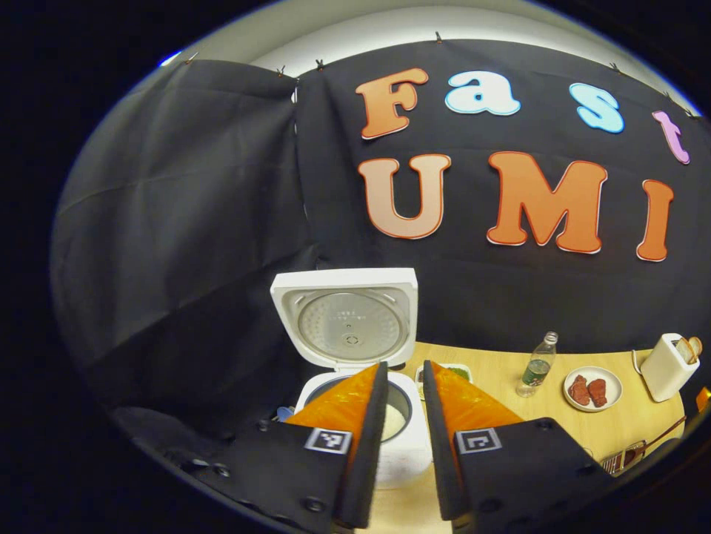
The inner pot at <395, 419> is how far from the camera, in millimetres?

About 411 mm from the camera.

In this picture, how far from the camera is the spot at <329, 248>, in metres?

Looks like 1.047 m.

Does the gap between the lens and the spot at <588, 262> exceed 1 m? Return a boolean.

False

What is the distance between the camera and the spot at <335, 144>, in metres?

Maybe 0.864 m.

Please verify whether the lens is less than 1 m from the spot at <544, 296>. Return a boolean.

True

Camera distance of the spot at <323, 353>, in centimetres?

46.8 cm.

